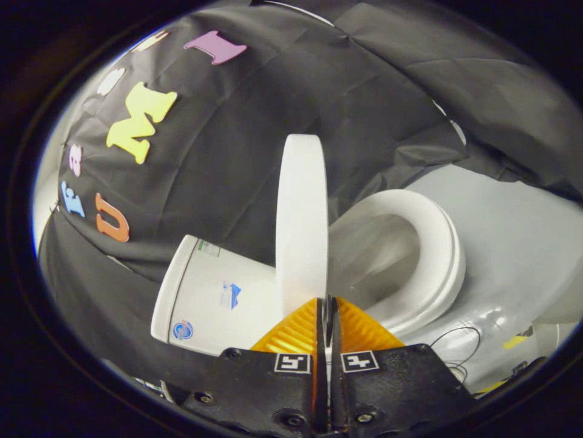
distance from the white tank at 216,298 to the spot at 229,320 (centimeters): 7
the white tank at 216,298 camera depth (centimeters): 42
viewer distance to the spot at 181,131 (centimeters): 68
nearer to lens (the spot at 215,135 / the spot at 210,308): spot at 210,308
